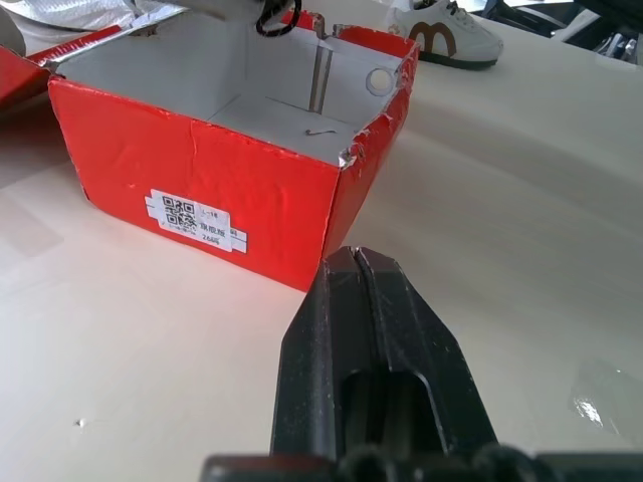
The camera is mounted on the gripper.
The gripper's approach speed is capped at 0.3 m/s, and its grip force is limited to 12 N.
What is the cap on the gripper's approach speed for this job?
0.3 m/s
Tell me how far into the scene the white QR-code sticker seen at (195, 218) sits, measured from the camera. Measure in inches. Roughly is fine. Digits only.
8
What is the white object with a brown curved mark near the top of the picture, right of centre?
A sneaker
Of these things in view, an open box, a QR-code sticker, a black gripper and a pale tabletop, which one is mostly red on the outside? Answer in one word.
Box
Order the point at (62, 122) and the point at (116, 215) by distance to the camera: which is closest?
point at (62, 122)
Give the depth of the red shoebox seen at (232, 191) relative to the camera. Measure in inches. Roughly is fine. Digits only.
7
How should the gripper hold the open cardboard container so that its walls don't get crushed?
Pinch one wall gently
